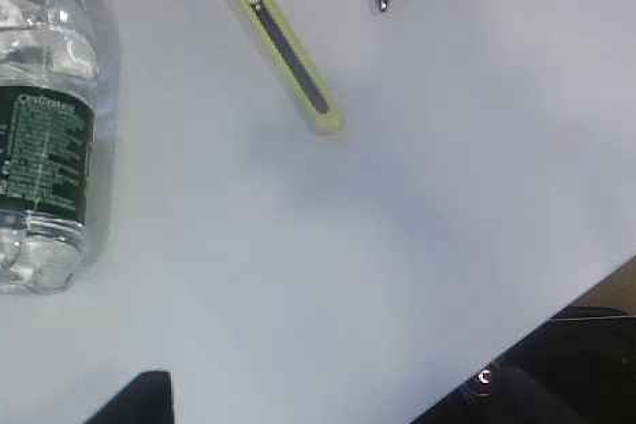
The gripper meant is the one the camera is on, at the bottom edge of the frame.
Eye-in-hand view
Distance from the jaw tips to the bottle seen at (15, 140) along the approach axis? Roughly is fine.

Something like 17 centimeters.

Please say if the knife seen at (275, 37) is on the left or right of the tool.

Should be left.

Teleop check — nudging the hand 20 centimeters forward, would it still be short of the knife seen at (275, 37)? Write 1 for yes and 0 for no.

1

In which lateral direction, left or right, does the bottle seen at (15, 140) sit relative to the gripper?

My answer: left.

